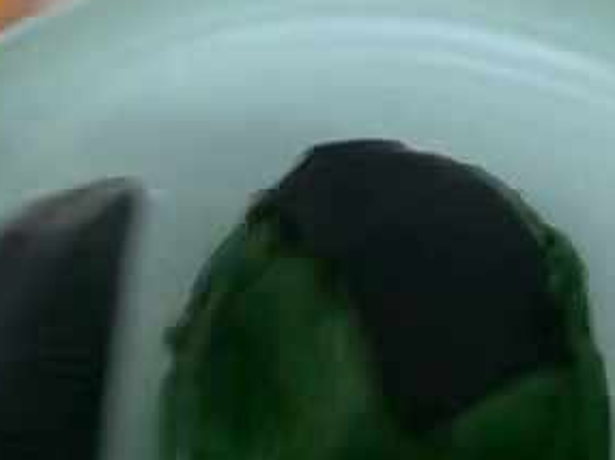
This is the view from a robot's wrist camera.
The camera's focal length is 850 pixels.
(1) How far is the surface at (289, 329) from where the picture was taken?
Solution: 8.9 cm
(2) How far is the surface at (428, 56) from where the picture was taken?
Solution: 17.5 cm
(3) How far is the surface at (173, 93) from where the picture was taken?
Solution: 16.1 cm
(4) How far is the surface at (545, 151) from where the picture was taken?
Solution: 16.6 cm
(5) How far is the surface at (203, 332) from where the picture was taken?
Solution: 9.8 cm
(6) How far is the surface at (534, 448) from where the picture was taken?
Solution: 8.1 cm
